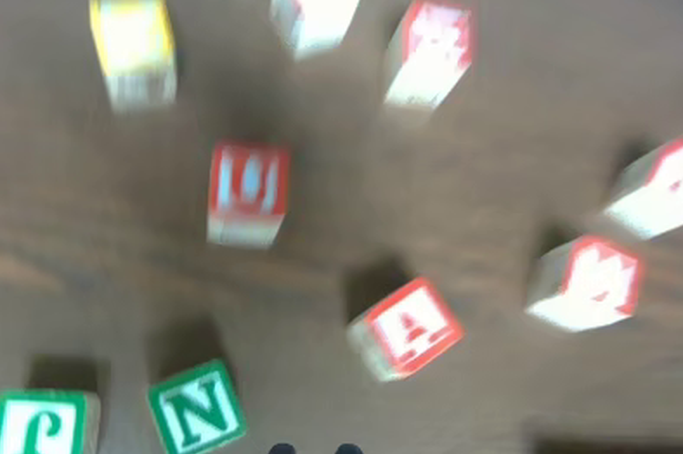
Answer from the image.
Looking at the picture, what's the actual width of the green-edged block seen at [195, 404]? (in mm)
29 mm.
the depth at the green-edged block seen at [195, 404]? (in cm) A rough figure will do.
20 cm.
